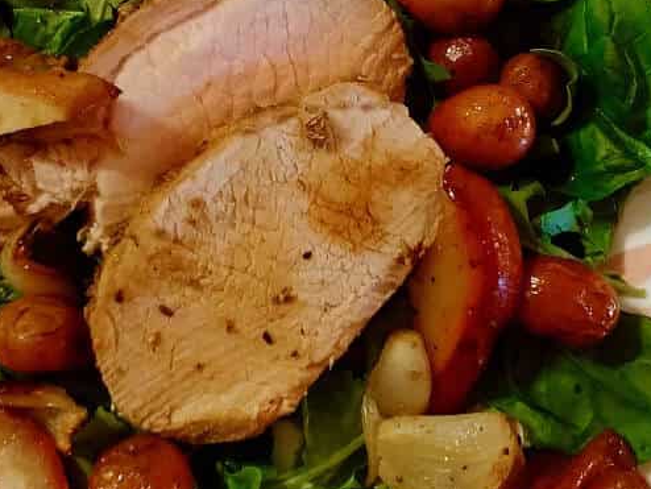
### How long do you think the pork slice at [264, 262] is?
106 millimeters

### Let me know whether the pork slice at [264, 262] exceeds 35 millimeters in width. True or false?
True

### Estimate the true distance between the sliced roasted pork at [190, 83] and the pork slice at [264, 262].
51 millimeters

